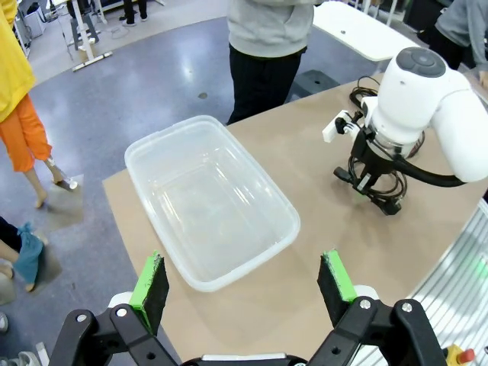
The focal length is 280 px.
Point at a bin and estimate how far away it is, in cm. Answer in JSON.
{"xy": [210, 201], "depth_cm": 58.3}
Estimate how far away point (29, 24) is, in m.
2.943
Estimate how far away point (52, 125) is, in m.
1.999
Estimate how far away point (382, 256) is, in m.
0.525
